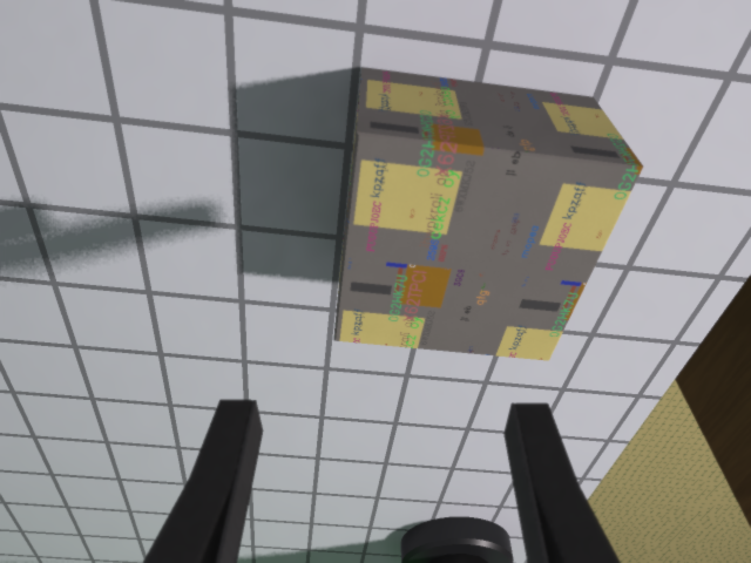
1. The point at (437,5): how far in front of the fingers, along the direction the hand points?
Approximately 12.6 cm.
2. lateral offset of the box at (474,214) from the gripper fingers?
Right by 3.0 cm.
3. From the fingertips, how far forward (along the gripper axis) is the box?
Approximately 7.0 cm.
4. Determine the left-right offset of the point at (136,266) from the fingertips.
Left by 12.2 cm.
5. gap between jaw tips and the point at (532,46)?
Approximately 14.7 cm.
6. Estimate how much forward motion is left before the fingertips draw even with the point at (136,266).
Approximately 12.5 cm.
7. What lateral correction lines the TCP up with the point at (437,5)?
Right by 1.8 cm.
